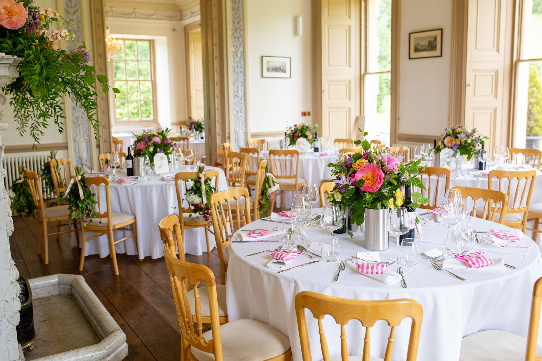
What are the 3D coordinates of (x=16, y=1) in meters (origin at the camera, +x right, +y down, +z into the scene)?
(-1.00, -0.71, 1.77)

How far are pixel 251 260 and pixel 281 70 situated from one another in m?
7.04

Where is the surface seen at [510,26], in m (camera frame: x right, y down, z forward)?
(3.52, -2.26, 6.58)

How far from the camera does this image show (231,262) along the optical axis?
2348mm

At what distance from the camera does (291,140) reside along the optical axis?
22.4ft

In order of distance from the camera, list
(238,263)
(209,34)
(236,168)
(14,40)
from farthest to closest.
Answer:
(209,34) → (236,168) → (238,263) → (14,40)

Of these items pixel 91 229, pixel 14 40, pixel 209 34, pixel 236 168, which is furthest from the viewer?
pixel 209 34

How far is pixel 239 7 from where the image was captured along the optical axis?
8156 millimetres

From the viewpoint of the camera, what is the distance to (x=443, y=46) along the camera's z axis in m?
6.96

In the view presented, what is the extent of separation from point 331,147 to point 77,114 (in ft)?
13.4

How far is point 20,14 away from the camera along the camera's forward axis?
1.71 metres

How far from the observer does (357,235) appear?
260 cm

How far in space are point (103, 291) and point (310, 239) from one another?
2228 mm

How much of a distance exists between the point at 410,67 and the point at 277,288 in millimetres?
6434

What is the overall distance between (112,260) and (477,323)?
3565mm

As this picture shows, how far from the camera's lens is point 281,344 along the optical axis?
201 cm

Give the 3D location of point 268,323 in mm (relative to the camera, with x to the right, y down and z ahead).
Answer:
(-11, 696, 2174)

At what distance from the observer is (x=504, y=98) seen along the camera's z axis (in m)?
6.80

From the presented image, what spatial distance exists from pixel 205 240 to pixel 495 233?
3.07m

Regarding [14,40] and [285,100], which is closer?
[14,40]

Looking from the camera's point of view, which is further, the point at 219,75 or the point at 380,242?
the point at 219,75

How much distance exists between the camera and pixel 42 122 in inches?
81.0

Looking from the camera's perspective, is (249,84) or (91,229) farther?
(249,84)
